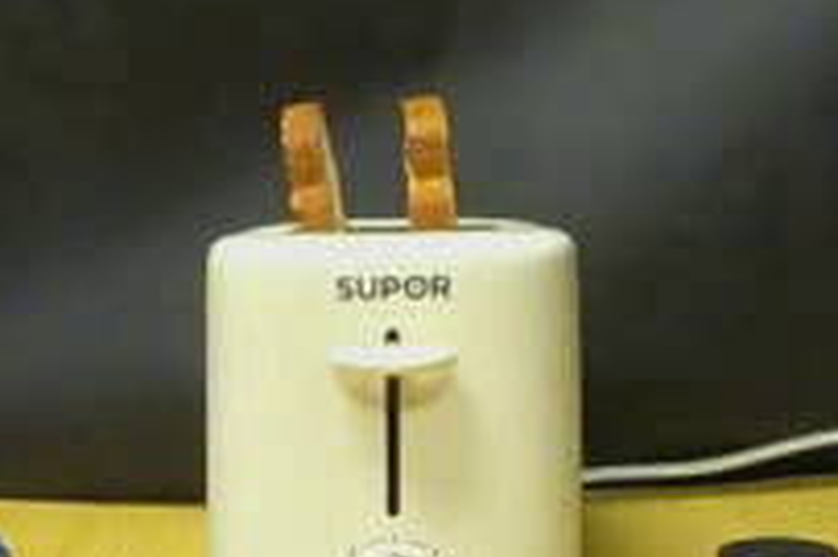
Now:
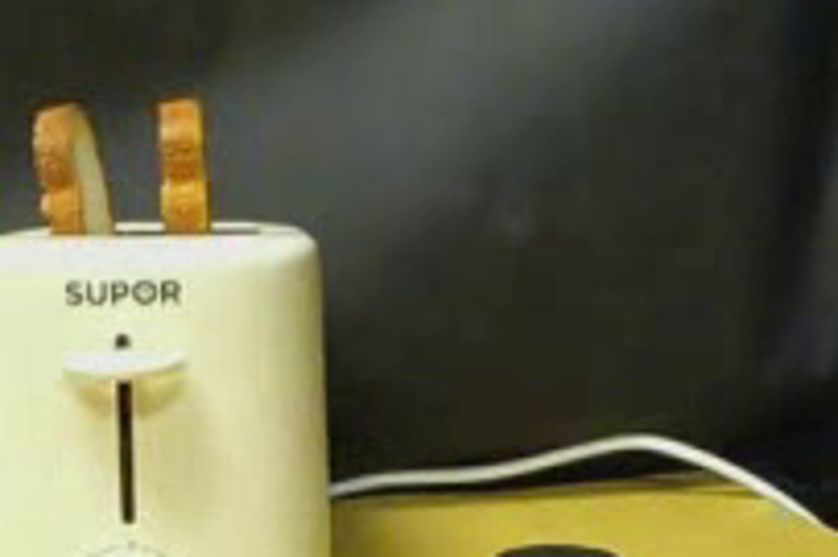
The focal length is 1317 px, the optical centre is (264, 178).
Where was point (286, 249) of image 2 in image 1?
[544, 245]
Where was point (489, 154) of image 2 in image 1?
[710, 151]
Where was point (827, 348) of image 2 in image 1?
out of view
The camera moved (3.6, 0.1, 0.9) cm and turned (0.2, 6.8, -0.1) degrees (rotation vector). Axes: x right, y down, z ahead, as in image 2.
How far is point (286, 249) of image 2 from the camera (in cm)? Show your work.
Same point in image 1: (544, 245)
Lens distortion: too large to triangulate
Depth by eye: about 41.9 cm
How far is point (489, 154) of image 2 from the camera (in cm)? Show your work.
Same point in image 1: (710, 151)
Lens distortion: too large to triangulate
Depth by eye: about 65.0 cm
